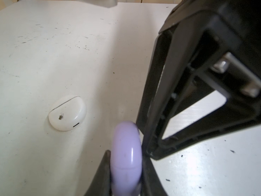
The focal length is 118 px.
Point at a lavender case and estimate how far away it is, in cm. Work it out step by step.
Pixel: (126, 145)
Endpoints: (110, 158), (142, 158)
Span in pixels = 142 - 110 = 32 px
True span ≈ 2.0 cm
Depth = focal length · true span / span in pixels = 118 · 2.0 / 32 = 7.4 cm
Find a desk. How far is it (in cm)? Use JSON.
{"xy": [30, 58], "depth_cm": 26.2}
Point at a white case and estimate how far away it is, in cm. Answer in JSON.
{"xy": [67, 113], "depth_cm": 15.6}
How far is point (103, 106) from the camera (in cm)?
18.7
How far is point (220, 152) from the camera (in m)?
0.148
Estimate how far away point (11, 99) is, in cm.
19.4
